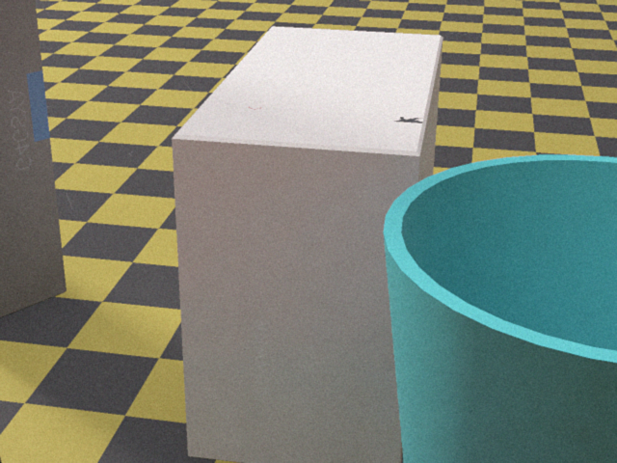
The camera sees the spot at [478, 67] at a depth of 611 mm.
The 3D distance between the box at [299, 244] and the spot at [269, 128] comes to 28 mm.
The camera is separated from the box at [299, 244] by 224 mm.
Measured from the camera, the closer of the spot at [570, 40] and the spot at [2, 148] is the spot at [2, 148].
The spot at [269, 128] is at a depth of 223 mm.
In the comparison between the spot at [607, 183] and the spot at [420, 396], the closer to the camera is the spot at [420, 396].
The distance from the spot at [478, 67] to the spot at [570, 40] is 103 mm.
